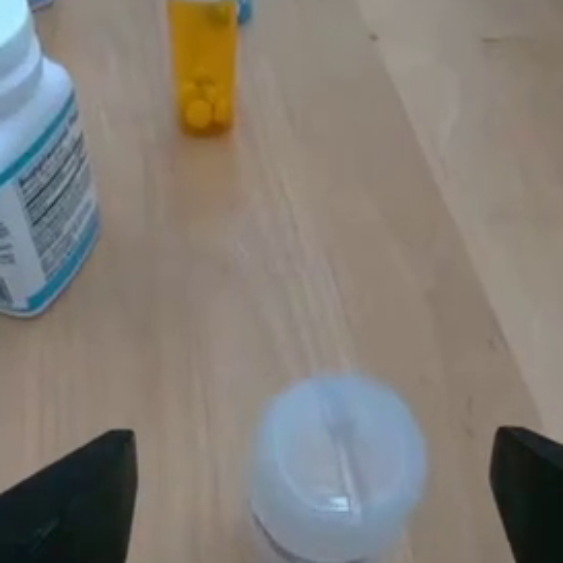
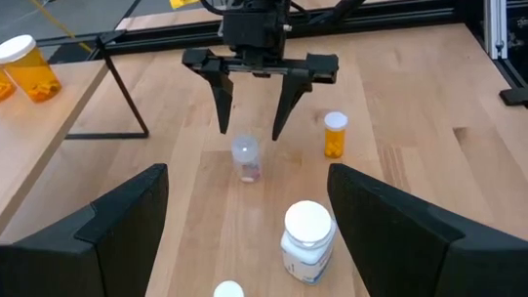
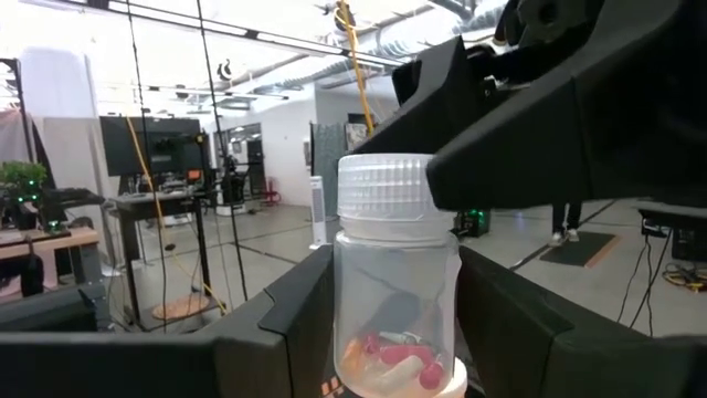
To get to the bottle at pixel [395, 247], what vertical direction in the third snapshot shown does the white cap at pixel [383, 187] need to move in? down
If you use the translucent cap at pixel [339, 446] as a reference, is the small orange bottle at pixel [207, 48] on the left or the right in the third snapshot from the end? left
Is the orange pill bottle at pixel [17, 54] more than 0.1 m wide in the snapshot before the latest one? nope
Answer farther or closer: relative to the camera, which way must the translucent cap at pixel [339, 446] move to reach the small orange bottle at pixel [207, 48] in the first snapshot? farther
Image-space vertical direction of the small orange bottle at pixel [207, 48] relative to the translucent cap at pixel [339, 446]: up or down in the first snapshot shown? up
